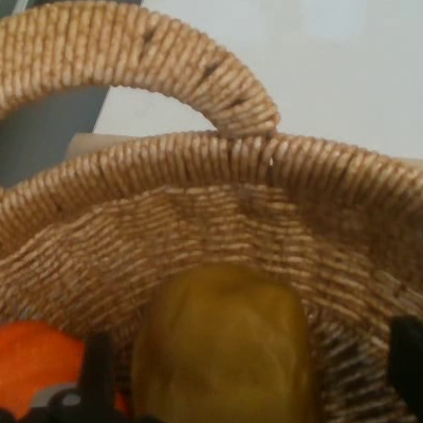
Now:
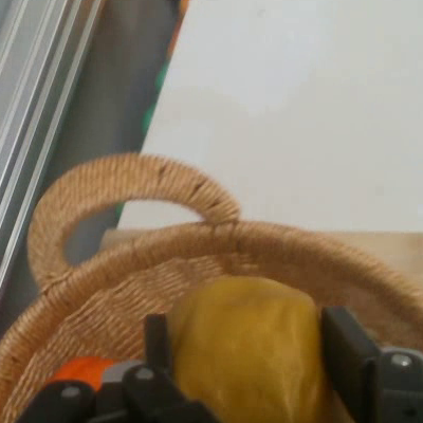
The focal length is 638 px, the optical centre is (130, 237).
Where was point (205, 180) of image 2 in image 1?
[225, 58]
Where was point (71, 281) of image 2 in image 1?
[0, 211]
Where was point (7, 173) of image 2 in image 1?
out of view
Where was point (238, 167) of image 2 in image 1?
[271, 52]
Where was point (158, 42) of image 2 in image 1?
out of view
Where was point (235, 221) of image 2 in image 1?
[268, 134]
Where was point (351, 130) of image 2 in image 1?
out of view
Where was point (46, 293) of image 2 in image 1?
out of view
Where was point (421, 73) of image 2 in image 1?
out of view
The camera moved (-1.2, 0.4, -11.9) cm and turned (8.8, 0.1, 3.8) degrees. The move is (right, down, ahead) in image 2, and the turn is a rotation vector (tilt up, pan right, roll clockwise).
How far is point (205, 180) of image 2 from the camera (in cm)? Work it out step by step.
Same point in image 1: (225, 58)
Lens distortion: small
Corrected for the turn = (225, 58) rotated by (-8.8, -0.1, -3.8) degrees = (212, 154)
Shift in y = 154 - 180 = -26 px
Pixels from centre = 154 - 237 = -83 px
Depth = (focal length * move down - pixels from centre * move ahead) / shift = (638 * 0.4 - (-83) * (-11.9)) / (-26) = (255.2 - 987.7) / (-26) = -732.5 / (-26) = 28.2 cm
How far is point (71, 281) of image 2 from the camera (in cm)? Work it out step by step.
Same point in image 1: (0, 211)
Lens distortion: small
Corrected for the turn = (0, 211) rotated by (-8.8, -0.1, -3.8) degrees = (0, 318)
Shift in x = 0 - 71 = -71 px
Pixels from centre = 0 - 130 = -130 px
Depth = (focal length * move right - pixels from centre * move ahead) / shift = (638 * (-1.2) - (-130) * (-11.9)) / (-71) = (-765.6 - 1547) / (-71) = -2312.6 / (-71) = 32.6 cm
